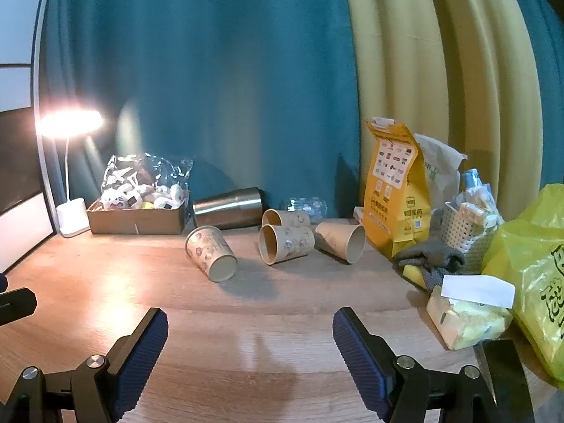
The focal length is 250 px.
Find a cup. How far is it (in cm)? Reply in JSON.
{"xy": [207, 245], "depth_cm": 40.4}
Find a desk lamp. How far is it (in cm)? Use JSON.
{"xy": [62, 124], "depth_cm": 42.4}
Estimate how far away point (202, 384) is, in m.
0.238
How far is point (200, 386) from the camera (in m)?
0.236
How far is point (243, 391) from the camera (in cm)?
23.1
